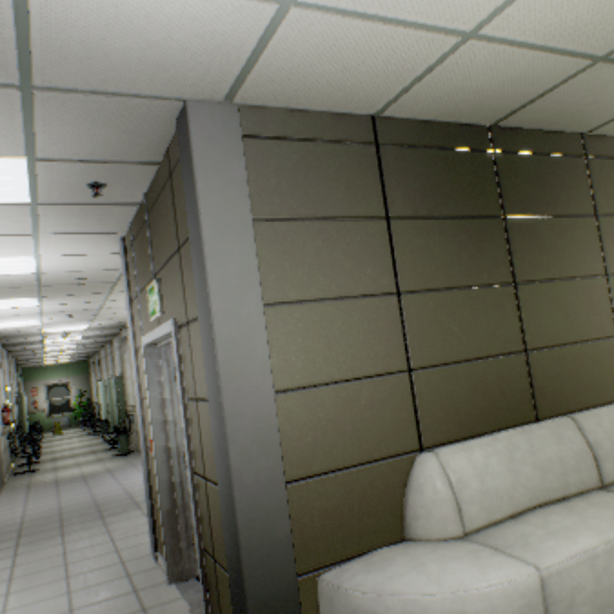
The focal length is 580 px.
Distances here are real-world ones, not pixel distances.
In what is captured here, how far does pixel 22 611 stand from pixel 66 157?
385 cm

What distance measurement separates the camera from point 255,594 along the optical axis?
121 inches

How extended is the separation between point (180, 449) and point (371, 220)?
116 inches

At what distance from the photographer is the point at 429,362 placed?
373 cm

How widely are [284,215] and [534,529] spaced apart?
2.32 metres

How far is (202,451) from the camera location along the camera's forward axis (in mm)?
3795

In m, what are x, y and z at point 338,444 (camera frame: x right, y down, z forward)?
(0.20, 0.80, 3.41)

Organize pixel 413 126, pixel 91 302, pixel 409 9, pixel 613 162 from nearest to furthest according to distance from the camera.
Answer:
pixel 409 9 < pixel 413 126 < pixel 613 162 < pixel 91 302

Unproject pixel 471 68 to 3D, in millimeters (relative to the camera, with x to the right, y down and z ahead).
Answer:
(956, -1375, 3252)

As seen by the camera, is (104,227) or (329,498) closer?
(329,498)

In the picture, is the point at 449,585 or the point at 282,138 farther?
the point at 282,138

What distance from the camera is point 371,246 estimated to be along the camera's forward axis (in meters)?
3.67

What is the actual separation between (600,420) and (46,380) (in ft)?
99.7

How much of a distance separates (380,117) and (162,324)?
2172 millimetres

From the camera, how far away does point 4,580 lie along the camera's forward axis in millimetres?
6179

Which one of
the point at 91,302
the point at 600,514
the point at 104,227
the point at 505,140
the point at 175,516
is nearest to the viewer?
the point at 600,514

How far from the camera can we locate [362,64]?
3.09 metres

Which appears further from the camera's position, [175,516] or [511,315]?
[175,516]

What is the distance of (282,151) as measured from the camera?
3.52 m

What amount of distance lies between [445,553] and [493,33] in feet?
8.99

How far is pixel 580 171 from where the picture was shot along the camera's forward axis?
4536 mm

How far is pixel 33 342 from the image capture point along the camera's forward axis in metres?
17.0

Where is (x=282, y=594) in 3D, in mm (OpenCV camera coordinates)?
(-115, 1532, 3136)
